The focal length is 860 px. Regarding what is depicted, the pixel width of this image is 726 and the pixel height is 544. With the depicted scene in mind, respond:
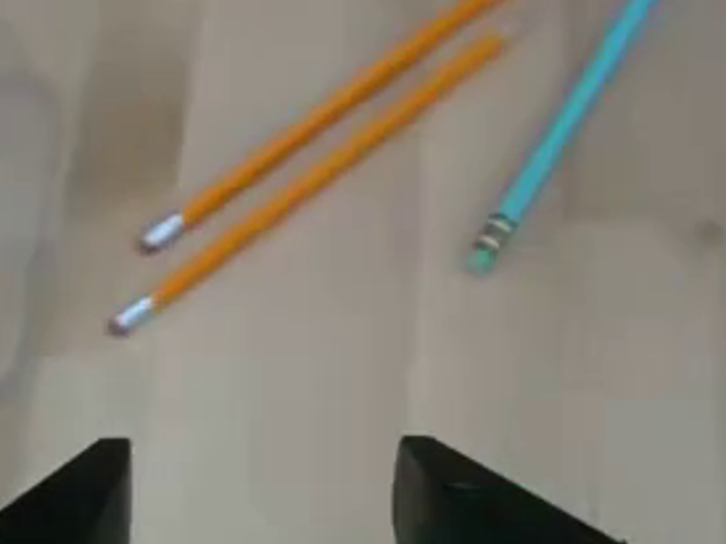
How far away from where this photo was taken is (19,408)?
0.31 meters

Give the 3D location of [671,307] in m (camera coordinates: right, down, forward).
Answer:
(0.095, 0.012, 0.293)

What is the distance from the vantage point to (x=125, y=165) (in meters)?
0.34

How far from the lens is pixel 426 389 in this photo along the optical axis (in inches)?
11.53

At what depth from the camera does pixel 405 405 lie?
0.957ft

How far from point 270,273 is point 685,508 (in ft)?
0.50

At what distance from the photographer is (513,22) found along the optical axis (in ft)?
1.09

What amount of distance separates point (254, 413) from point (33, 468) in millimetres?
87

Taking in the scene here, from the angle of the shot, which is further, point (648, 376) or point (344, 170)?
point (344, 170)

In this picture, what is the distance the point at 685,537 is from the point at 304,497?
0.374 feet

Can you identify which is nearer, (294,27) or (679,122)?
(679,122)

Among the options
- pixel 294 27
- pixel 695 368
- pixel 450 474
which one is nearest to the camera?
pixel 450 474

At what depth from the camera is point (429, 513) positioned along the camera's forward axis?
0.302 feet

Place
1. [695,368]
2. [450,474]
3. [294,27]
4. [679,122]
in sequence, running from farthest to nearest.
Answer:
[294,27] → [679,122] → [695,368] → [450,474]

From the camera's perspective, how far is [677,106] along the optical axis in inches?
12.41

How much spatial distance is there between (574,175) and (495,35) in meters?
0.06

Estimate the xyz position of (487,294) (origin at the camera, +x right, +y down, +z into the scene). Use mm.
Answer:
(40, 8, 301)

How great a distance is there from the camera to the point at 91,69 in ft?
1.15

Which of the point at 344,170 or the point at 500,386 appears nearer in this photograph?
the point at 500,386

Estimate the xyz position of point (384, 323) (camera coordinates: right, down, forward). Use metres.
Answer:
(0.006, 0.018, 0.302)

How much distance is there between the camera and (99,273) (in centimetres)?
32.1

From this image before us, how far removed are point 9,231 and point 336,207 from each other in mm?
134

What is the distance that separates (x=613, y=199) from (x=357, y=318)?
0.304ft
